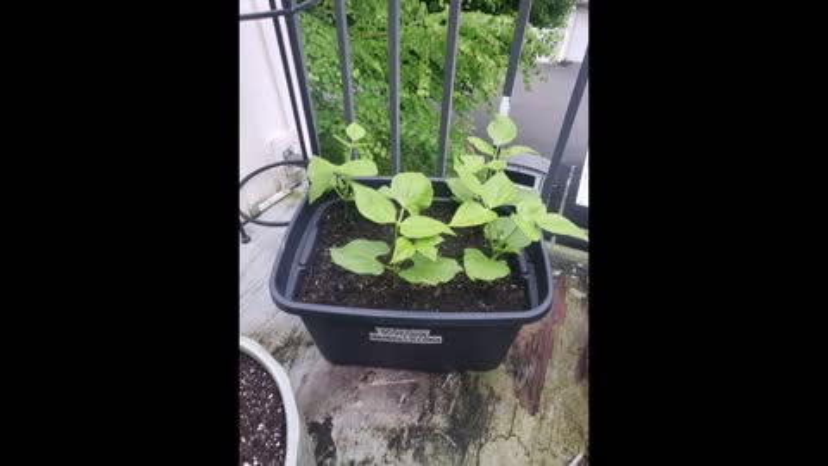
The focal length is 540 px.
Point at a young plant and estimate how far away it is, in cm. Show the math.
Position in the image: (501, 195)
Edges: (489, 125), (508, 273)
Size in the image = √((508 − 489)² + (273 − 125)²) = 149 px
Real size ≈ 26.2 cm
Distance from the camera = focal length × real size ÷ size in the image = 540 × 26.2 ÷ 149 = 95.0 cm
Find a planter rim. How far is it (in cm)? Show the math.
Position in the image: (407, 314)
Edges: (273, 277), (545, 311)
Size in the image = √((545 − 273)² + (311 − 277)²) = 274 px
Real size ≈ 44.8 cm
Distance from the camera = focal length × real size ÷ size in the image = 540 × 44.8 ÷ 274 = 88.3 cm
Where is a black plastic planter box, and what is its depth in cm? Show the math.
Position in the image: (404, 327)
Edges: (269, 285), (542, 316)
Size in the image = √((542 − 269)² + (316 − 285)²) = 275 px
Real size ≈ 50.1 cm
Distance from the camera = focal length × real size ÷ size in the image = 540 × 50.1 ÷ 275 = 98.4 cm
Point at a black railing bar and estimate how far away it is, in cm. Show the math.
Position in the image: (568, 123)
Edges: (544, 199), (589, 47)
Size in the image = √((589 − 544)² + (199 − 47)²) = 159 px
Real size ≈ 30.3 cm
Distance from the camera = focal length × real size ÷ size in the image = 540 × 30.3 ÷ 159 = 102.9 cm
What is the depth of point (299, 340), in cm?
119.3
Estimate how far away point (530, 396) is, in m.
1.09
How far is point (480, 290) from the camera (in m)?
0.99
